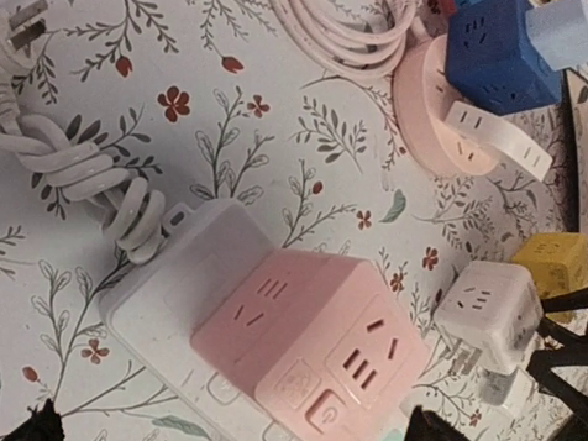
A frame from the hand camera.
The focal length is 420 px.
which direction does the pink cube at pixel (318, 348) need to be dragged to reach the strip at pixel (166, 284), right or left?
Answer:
left
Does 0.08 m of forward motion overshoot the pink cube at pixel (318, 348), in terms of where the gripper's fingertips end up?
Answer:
yes
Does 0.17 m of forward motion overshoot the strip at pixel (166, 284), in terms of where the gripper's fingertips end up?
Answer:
yes
